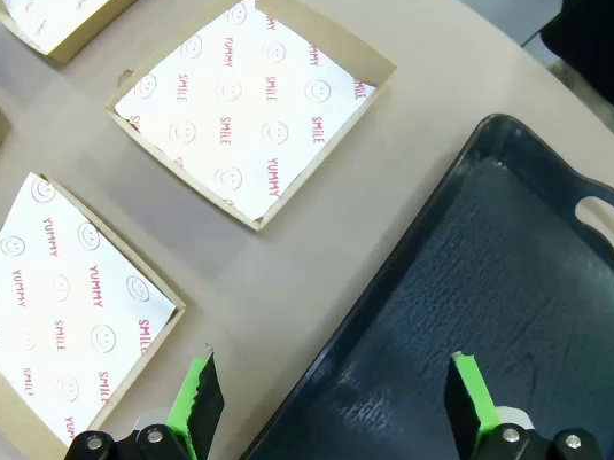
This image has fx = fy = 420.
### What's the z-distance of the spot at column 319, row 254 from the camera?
0.257m

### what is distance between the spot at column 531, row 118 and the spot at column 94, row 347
0.362m

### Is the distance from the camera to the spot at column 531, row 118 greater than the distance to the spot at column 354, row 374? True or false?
true

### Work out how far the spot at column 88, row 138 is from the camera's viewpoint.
0.261m

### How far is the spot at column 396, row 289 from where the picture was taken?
0.252m

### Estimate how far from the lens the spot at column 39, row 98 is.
0.265m

